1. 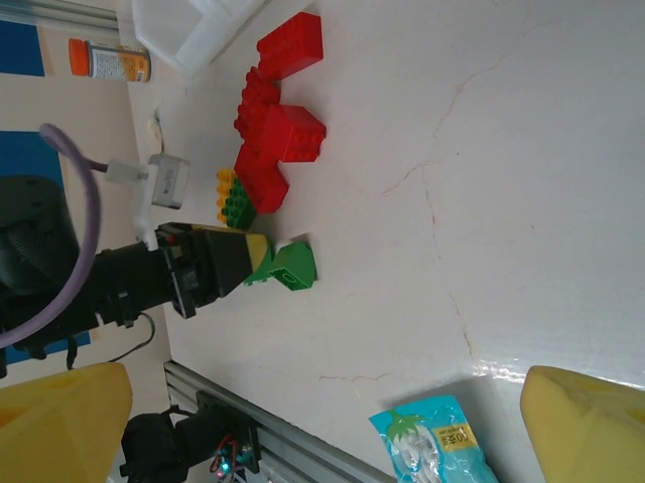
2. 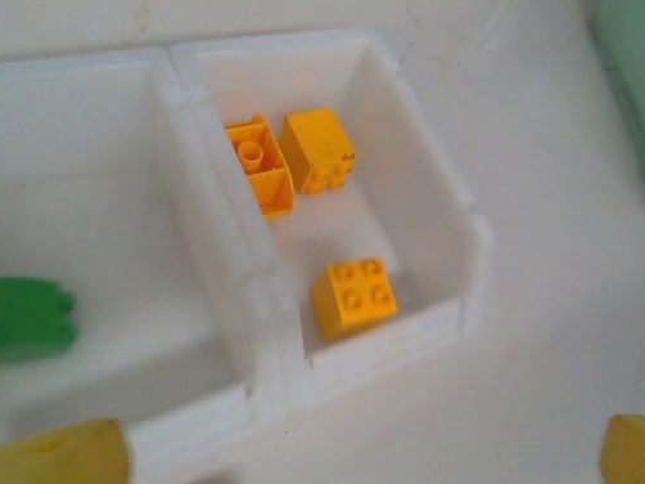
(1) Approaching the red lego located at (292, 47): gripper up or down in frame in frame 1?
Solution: up
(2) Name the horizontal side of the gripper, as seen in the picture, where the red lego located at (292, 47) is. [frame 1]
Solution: left
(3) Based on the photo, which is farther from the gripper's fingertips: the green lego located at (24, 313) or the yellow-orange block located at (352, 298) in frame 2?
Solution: green lego
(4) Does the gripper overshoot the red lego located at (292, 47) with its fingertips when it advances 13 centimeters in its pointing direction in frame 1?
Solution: No
